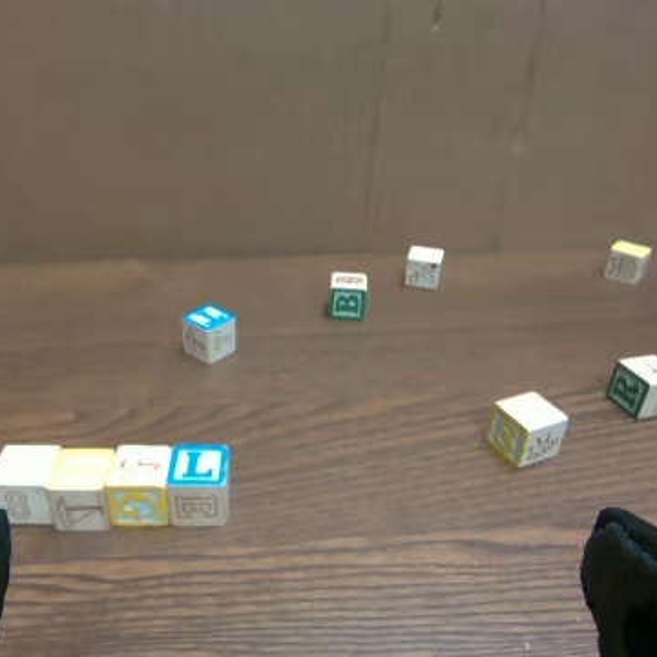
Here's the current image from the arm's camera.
> For alignment with the blue-faced block at (199, 468), what lateral step should the arm take, in cm?
3.7 left
> Would a 7 centimetres advance of the TCP along its approach vector fall short of the blue-faced block at (199, 468)? Reply YES or NO.
YES.
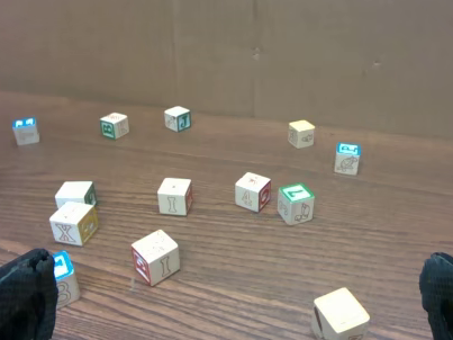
> For alignment with the white cube at (156, 259), what lateral step should the arm take, in cm?
7.8 left
> Would a 100 centimetres advance of the TCP along its approach vector fall short of the pale yellow cube at (301, 130)? Reply YES or NO.
NO.
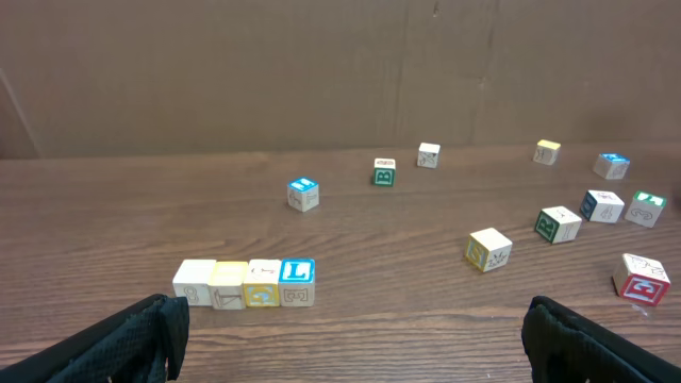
> For alignment with the blue-faced block at (296, 275), what lateral step should the arm take, in cm?
3.9 left
> Would a 7.1 centimetres advance of the TCP along its approach vector fall short of the blue-faced block at (296, 275)? Reply YES or NO.
YES.
